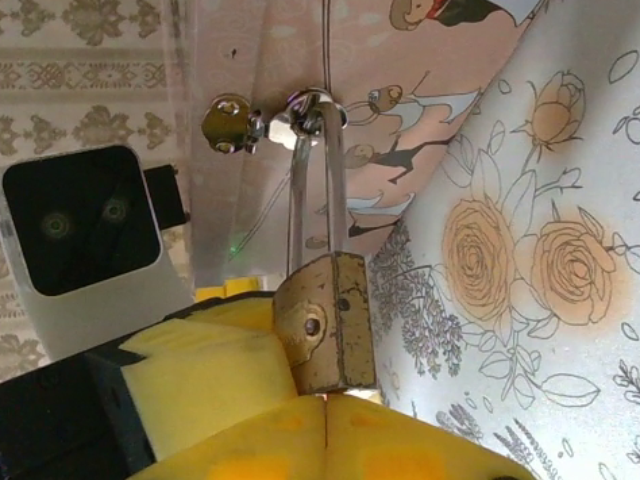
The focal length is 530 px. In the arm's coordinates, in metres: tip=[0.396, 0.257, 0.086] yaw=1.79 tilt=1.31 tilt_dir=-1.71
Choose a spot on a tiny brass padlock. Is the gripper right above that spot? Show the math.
Tiny brass padlock: at (326, 322)
Going straight down, the gripper lands at: (639, 372)
Error right in the picture ≈ -0.005 m
Error up in the picture ≈ 0.016 m
Picture right, in the arm's axes = (cos(yaw), sin(yaw)) = (cos(1.79), sin(1.79)) = (-0.217, 0.976)
Picture up, in the arm's axes = (-sin(yaw), cos(yaw)) = (-0.976, -0.217)
Move = error right · picture right + error up · picture up = -0.005 · (-0.217, 0.976) + 0.016 · (-0.976, -0.217) = (-0.015, -0.008) m
Target = tip + move = (0.396, 0.257) + (-0.015, -0.008) = (0.381, 0.249) m
Length of the move = √((-0.015)² + (-0.008)²) = 0.017 m
Lined up (within 0.02 m)? 0.017 < 0.02, so yes
